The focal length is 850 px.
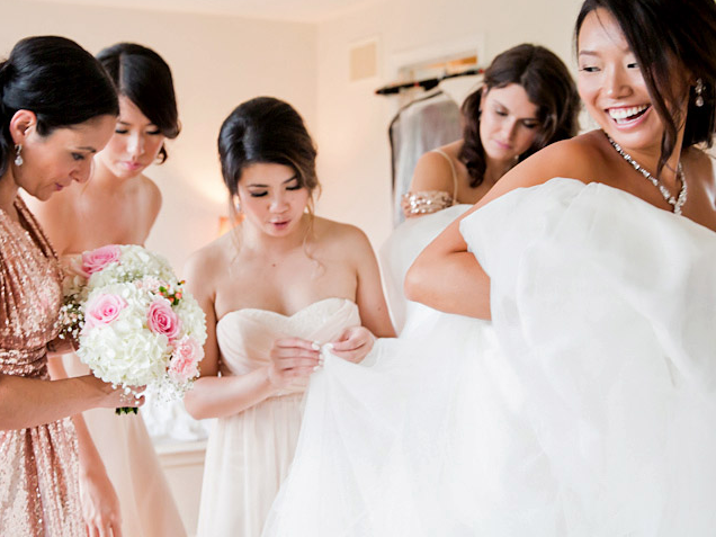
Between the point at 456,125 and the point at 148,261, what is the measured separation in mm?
4493

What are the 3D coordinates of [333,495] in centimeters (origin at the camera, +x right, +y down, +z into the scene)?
(-4, 40, 151)

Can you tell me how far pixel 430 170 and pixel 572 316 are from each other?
1.72 metres

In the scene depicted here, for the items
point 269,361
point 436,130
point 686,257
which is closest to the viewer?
point 686,257

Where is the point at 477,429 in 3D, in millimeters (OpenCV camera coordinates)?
(186, 249, 1321)

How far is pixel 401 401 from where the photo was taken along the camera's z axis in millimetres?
1508

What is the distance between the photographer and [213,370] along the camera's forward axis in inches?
86.0

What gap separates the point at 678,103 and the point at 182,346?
1.03 m

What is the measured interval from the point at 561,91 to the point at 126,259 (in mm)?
1409

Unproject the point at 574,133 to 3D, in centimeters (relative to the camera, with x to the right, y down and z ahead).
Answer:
(67, -42, 263)

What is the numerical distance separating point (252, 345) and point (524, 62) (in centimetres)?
119

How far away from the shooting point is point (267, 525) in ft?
5.41

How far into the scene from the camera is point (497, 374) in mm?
1321

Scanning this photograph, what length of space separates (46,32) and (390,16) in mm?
2707

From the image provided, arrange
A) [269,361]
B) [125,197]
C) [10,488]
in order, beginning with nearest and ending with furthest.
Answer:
[10,488]
[269,361]
[125,197]

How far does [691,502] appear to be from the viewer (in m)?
1.10

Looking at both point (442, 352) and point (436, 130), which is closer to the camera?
point (442, 352)

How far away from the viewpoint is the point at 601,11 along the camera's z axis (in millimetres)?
1309

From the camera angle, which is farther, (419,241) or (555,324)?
(419,241)

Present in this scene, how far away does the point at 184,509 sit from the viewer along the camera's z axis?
4.16m

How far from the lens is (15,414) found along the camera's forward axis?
5.00ft

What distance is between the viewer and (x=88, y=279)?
183cm

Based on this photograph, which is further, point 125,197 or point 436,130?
point 436,130
